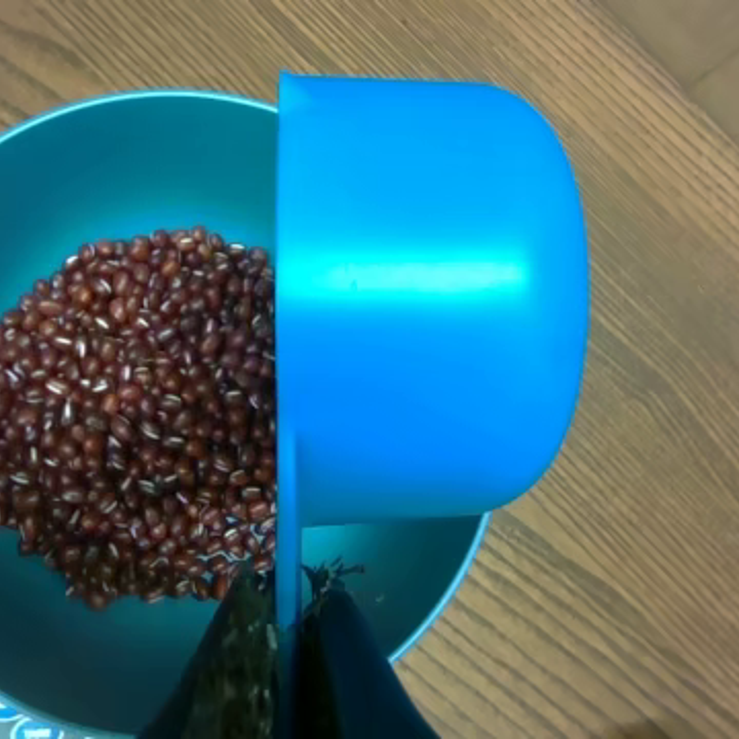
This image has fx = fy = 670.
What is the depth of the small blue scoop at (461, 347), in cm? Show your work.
True size ≈ 4.6 cm
Edge pixels: (278, 347), (584, 347)
Size in the image = 584 - 278 = 306 px
Distance from the camera = focal length · true size / size in the image = 670 · 4.6 / 306 = 10.1 cm
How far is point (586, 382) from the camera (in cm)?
32.2
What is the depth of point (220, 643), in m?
0.070
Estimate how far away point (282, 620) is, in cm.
7.6
